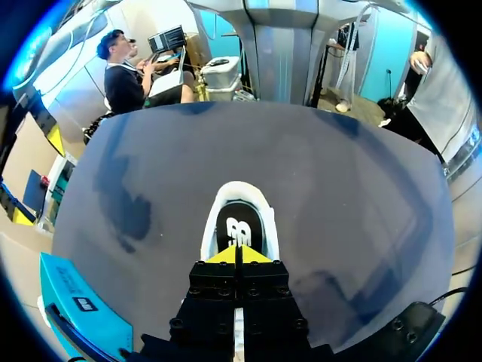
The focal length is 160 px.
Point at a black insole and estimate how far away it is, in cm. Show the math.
Position in the image: (238, 222)
Opposite edges: (216, 227), (262, 227)
Size in the image = 262 - 216 = 46 px
Physical size ≈ 5.6 cm
Depth = focal length * physical size / size in the image = 160 * 5.6 / 46 = 19.5 cm
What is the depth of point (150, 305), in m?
0.21
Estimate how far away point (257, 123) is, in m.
0.37
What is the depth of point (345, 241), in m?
0.23
